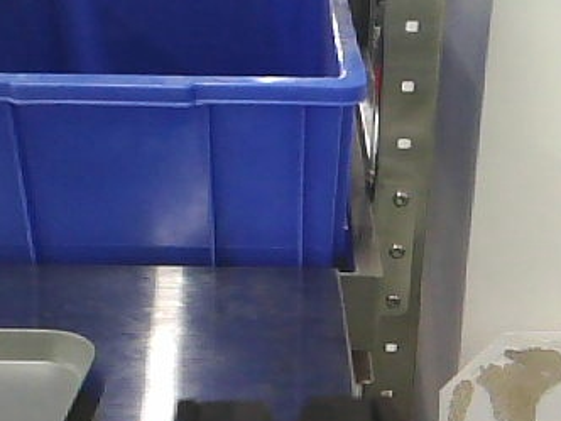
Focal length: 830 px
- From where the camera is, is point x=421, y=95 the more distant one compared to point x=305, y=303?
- yes
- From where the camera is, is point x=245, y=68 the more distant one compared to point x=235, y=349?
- yes
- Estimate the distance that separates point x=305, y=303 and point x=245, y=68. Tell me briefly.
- Roughly 20.6 inches.
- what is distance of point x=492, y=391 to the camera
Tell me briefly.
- Roughly 33.7 inches.
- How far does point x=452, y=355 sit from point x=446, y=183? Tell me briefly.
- 7.2 inches
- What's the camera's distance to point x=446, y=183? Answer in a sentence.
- I'd say 35.2 inches.
